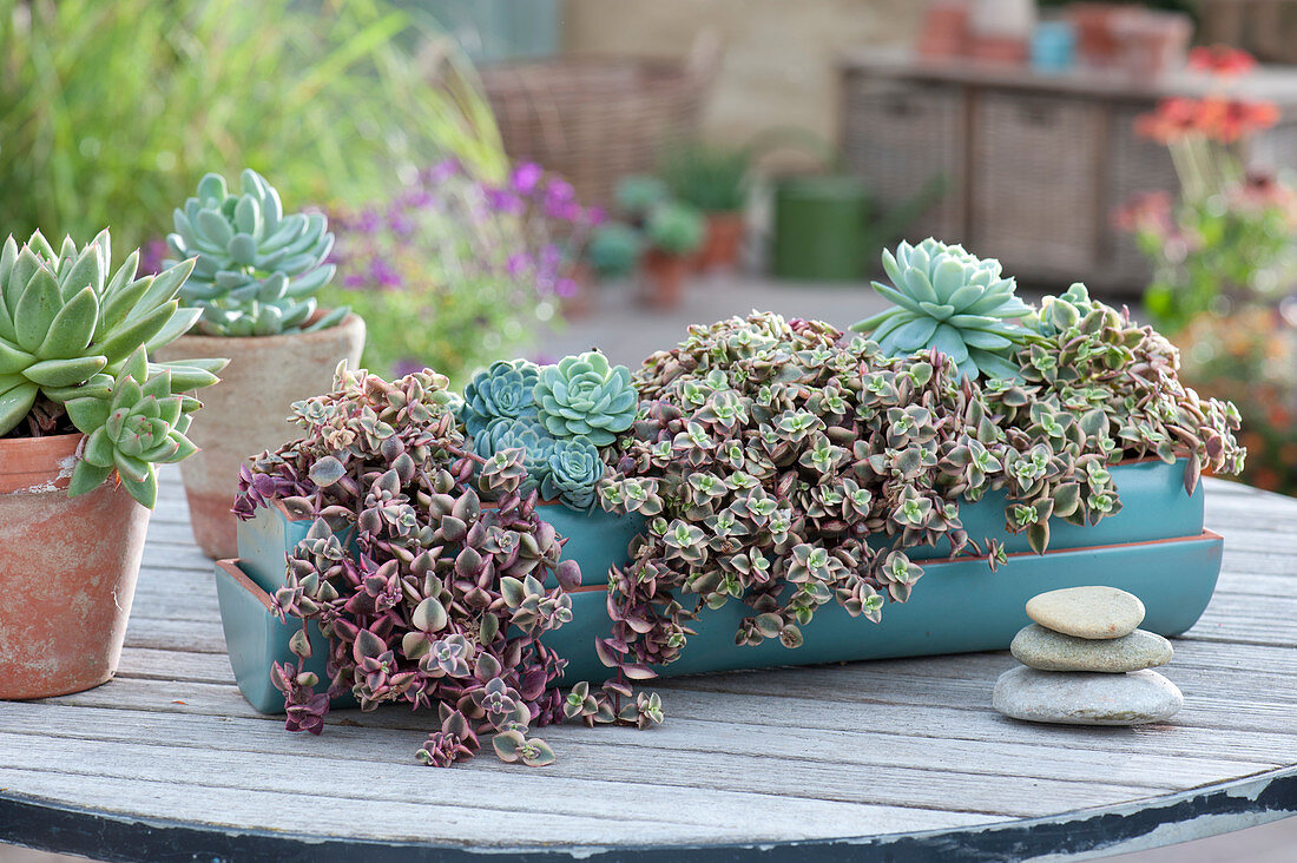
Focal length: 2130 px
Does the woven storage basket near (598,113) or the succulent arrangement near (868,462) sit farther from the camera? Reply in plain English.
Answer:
The woven storage basket, by depth.
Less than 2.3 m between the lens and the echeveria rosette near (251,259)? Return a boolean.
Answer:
true
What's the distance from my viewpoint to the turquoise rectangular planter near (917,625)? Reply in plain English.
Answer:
1.24 m.
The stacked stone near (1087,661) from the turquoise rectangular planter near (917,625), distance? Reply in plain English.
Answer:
About 0.11 m apart.
